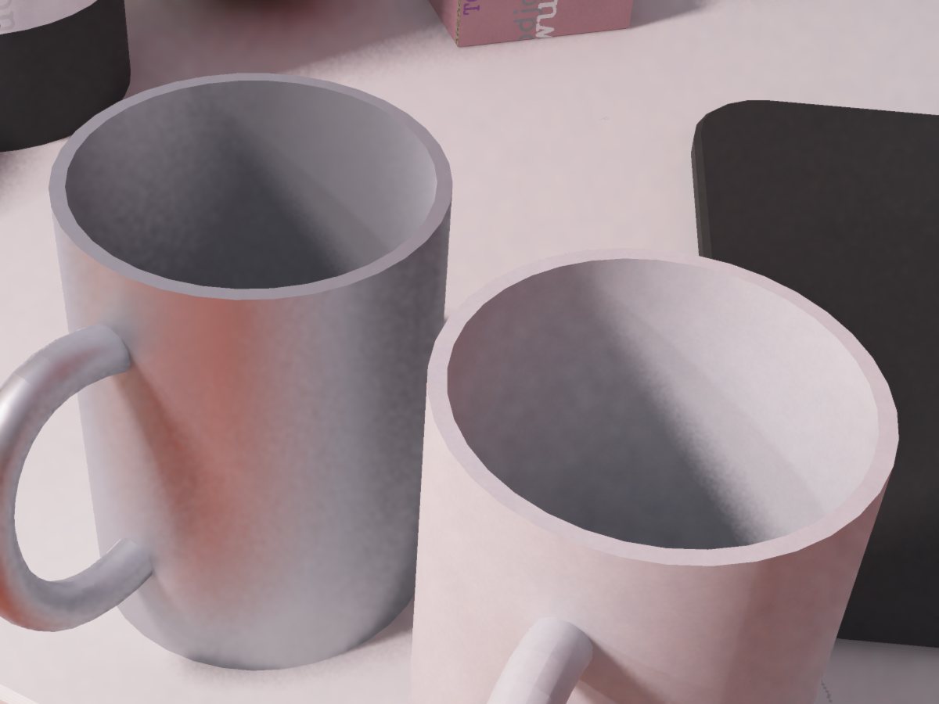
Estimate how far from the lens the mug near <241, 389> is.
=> Approx. 0.279 meters
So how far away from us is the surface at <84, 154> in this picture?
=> Approx. 0.301 meters
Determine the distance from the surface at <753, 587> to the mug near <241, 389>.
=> Approx. 0.106 meters
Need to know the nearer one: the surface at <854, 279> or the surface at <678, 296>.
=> The surface at <678, 296>
